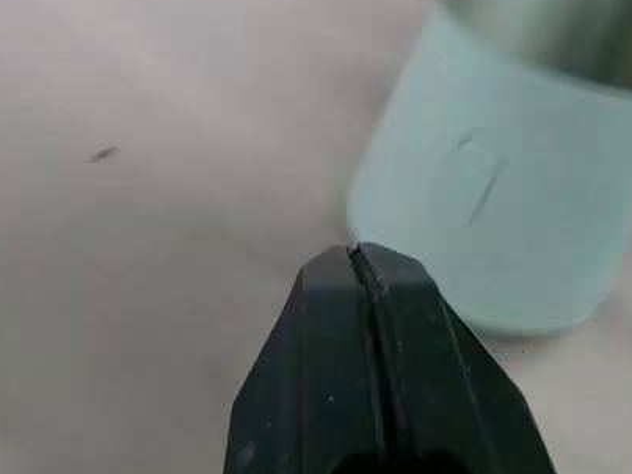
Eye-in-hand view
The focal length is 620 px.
closer to camera (the surface at (461, 375) vs the surface at (502, 47)): surface at (461, 375)
proximity winner the surface at (250, 383) vs the surface at (237, 222): surface at (250, 383)
the surface at (107, 156) z distance from camera (cm): 19.0
true distance the surface at (217, 204) to the surface at (107, 156) (cm): 3.9
